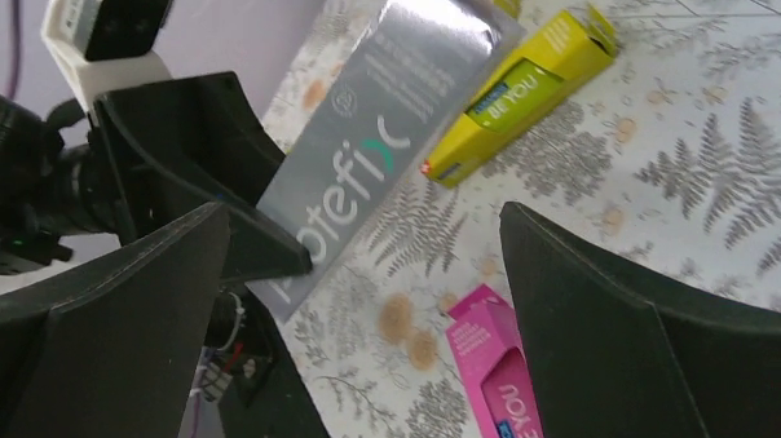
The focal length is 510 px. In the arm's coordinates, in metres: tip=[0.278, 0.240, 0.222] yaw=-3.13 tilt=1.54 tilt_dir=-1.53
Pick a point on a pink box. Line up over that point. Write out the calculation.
Pink box: pixel (484, 336)
Going straight down, the gripper lands at: (669, 346)
Error right in the image: about -0.089 m
Error up in the image: about 0.019 m
Image right, in the arm's axes = (cos(yaw), sin(yaw)) = (cos(-3.13), sin(-3.13)) = (-1.000, -0.012)
Image up, in the arm's axes = (-sin(yaw), cos(yaw)) = (0.012, -1.000)
Move = error right * image right + error up * image up = -0.089 * (-1.000, -0.012) + 0.019 * (0.012, -1.000) = (0.089, -0.018) m
Goal = tip + move = (0.278, 0.240) + (0.089, -0.018) = (0.367, 0.222) m
Length of the move = sqrt(0.089^2 + (-0.018)^2) = 0.091 m
Lined up before moving (within 0.02 m)? 0.091 >= 0.02, so no
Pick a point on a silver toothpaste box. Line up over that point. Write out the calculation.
Silver toothpaste box: pixel (437, 39)
Going straight down, the gripper lands at: (669, 346)
Error right in the image: about 0.031 m (measured in the arm's xy plane; from this camera angle, the point appears left of the landing spot)
Error up in the image: about 0.054 m
Image right, in the arm's axes = (cos(yaw), sin(yaw)) = (cos(-3.13), sin(-3.13)) = (-1.000, -0.012)
Image up, in the arm's axes = (-sin(yaw), cos(yaw)) = (0.012, -1.000)
Move = error right * image right + error up * image up = 0.031 * (-1.000, -0.012) + 0.054 * (0.012, -1.000) = (-0.030, -0.054) m
Goal = tip + move = (0.278, 0.240) + (-0.030, -0.054) = (0.248, 0.186) m
Length of the move = sqrt((-0.030)^2 + (-0.054)^2) = 0.062 m
Lined up before moving (within 0.02 m)? 0.062 >= 0.02, so no
